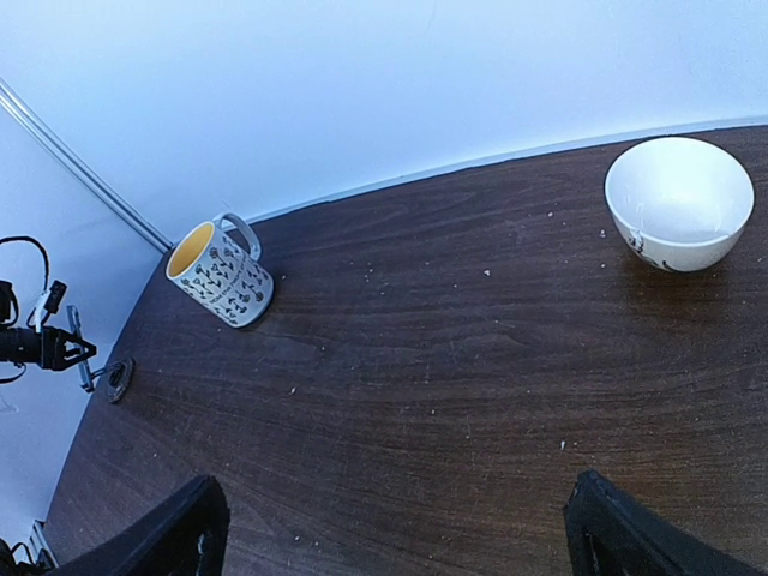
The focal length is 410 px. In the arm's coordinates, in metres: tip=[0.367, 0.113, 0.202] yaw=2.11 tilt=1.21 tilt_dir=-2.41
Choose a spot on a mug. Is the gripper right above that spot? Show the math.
Mug: pixel (222, 275)
Spot straight below the gripper: (533, 546)
Gap right in the picture ~ -0.273 m
Gap up in the picture ~ 0.292 m
Picture right, in the arm's axes = (cos(yaw), sin(yaw)) = (cos(2.11), sin(2.11)) = (-0.513, 0.858)
Picture up, in the arm's axes = (-sin(yaw), cos(yaw)) = (-0.858, -0.513)
Move = gap right * picture right + gap up * picture up = -0.273 * (-0.513, 0.858) + 0.292 * (-0.858, -0.513) = (-0.110, -0.384) m
Goal = tip + move = (0.367, 0.113) + (-0.110, -0.384) = (0.257, -0.271) m
Length of the move = sqrt((-0.110)**2 + (-0.384)**2) = 0.399 m
Lined up (within 0.02 m)? 0.399 >= 0.02, so no
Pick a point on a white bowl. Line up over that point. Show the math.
White bowl: pixel (678, 192)
Spot straight below the gripper: (533, 546)
Gap right in the picture ~ 0.193 m
Gap up in the picture ~ 0.226 m
Picture right, in the arm's axes = (cos(yaw), sin(yaw)) = (cos(2.11), sin(2.11)) = (-0.513, 0.858)
Picture up, in the arm's axes = (-sin(yaw), cos(yaw)) = (-0.858, -0.513)
Move = gap right * picture right + gap up * picture up = 0.193 * (-0.513, 0.858) + 0.226 * (-0.858, -0.513) = (-0.293, 0.050) m
Goal = tip + move = (0.367, 0.113) + (-0.293, 0.050) = (0.074, 0.163) m
Length of the move = sqrt((-0.293)**2 + 0.050**2) = 0.297 m
Lined up to begin with (within 0.02 m)? 0.297 >= 0.02, so no
